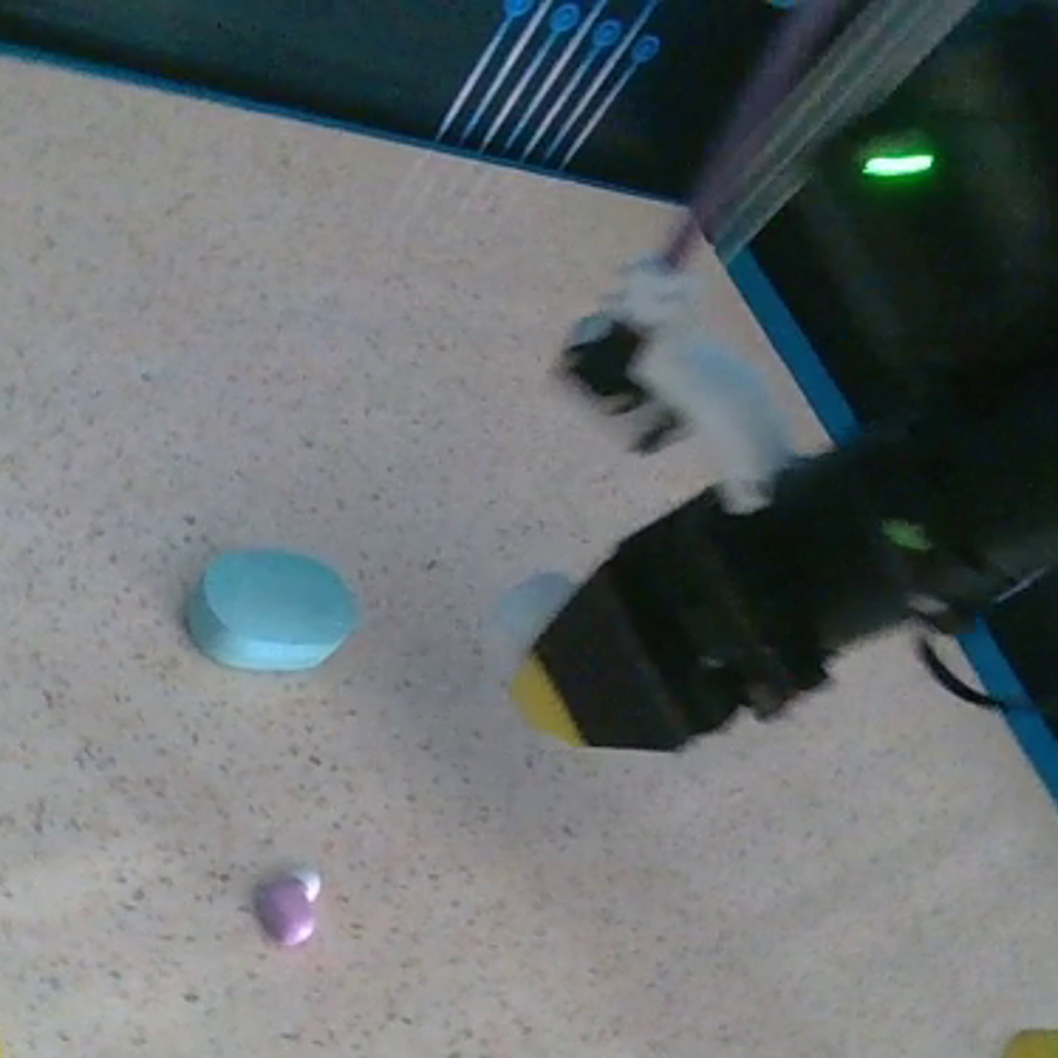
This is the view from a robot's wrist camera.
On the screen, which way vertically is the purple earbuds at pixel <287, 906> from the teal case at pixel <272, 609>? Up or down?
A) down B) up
A
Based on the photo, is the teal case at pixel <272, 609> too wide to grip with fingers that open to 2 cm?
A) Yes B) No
A
